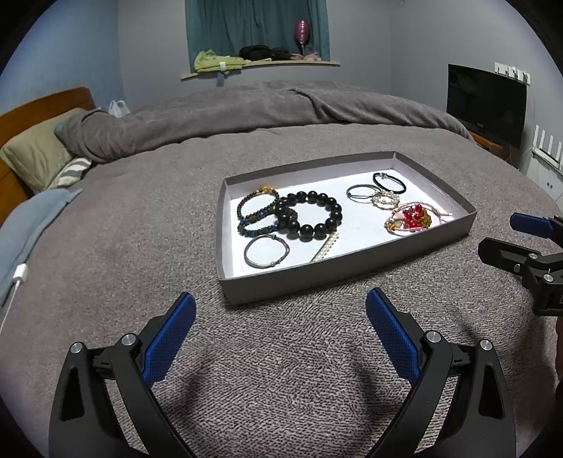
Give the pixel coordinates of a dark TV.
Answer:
(487, 104)

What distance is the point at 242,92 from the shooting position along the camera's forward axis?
2.931 ft

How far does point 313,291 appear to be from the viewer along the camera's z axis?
0.176m

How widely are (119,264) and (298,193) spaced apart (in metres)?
0.256

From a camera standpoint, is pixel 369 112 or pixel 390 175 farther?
pixel 369 112

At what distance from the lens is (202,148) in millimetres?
537

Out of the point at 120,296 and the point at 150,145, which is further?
the point at 150,145

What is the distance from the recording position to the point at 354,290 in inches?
6.75

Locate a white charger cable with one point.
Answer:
[15,289]

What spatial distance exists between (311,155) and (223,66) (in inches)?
75.01

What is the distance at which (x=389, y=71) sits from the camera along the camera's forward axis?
1756mm

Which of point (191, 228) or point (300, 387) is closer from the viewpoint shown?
point (300, 387)

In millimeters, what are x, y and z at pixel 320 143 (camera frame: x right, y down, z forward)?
(91, -214, 482)

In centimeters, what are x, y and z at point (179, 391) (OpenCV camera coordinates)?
(-7.1, 11.0, 10.9)

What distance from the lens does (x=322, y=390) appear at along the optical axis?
0.357 ft

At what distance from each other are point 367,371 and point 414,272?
10.5 centimetres

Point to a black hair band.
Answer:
(388, 182)

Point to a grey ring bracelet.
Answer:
(266,250)

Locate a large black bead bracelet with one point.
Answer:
(309, 215)

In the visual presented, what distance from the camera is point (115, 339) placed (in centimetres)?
14.0

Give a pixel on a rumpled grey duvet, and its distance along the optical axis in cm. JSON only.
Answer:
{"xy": [246, 109], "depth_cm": 62.6}

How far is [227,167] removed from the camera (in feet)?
1.359

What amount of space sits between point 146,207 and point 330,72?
233.1 centimetres
